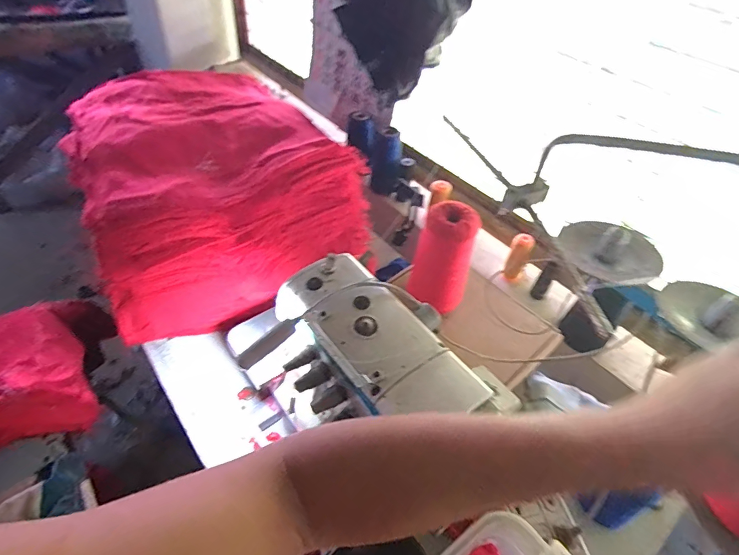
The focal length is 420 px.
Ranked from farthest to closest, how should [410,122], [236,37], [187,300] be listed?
[236,37] > [410,122] > [187,300]

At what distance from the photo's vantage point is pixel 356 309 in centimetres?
52.3

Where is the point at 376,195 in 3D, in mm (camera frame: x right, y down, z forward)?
(18, -233, 1192)

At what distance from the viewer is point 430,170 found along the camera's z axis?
1.089 metres

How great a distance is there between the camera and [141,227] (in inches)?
27.31

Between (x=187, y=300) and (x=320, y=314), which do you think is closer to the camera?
(x=320, y=314)

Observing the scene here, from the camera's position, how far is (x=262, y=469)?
250 millimetres

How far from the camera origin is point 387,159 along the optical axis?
43.89 inches

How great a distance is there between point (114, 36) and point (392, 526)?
264.9 centimetres

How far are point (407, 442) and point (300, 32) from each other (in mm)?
1762

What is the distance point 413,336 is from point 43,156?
2367 mm

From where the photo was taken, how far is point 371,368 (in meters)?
0.456

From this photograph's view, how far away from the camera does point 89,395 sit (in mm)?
912

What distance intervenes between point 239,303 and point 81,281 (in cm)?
142.4

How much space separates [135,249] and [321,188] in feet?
1.110

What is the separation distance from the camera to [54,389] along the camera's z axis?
845mm

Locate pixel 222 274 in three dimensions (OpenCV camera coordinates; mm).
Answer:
(-262, -6, 747)

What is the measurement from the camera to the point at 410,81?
1.002 m

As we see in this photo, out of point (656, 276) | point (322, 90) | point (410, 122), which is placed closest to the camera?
point (656, 276)

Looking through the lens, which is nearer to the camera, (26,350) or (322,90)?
(26,350)

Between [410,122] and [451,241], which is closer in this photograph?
[451,241]

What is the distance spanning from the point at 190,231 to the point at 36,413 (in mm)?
496

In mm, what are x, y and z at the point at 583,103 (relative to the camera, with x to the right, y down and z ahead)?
(392, -318, 766)
